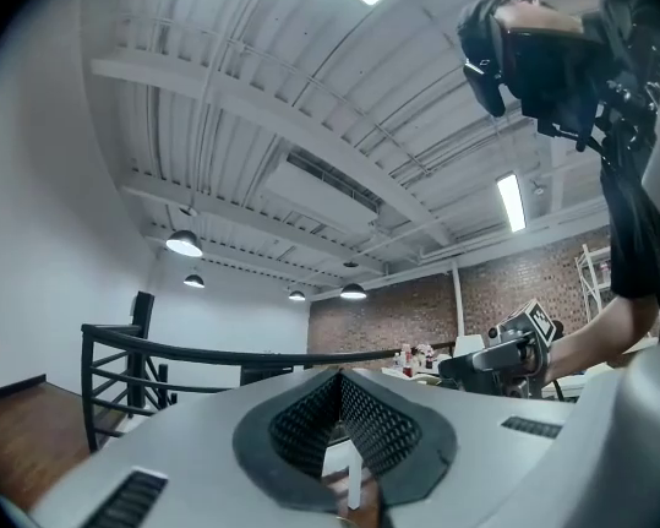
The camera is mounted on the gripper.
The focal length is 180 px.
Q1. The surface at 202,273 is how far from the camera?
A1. The camera is 489 centimeters from the surface at 202,273.

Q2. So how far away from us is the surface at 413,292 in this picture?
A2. 386 centimeters, roughly.

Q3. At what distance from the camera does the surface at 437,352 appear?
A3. It's roughly 294 centimeters from the lens.

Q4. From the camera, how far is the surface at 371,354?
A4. That's 156 centimeters.

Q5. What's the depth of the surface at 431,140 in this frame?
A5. It's about 158 centimeters away.

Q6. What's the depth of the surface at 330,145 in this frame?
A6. 158 centimeters from the camera.

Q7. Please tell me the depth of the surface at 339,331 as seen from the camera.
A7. Around 532 centimeters.

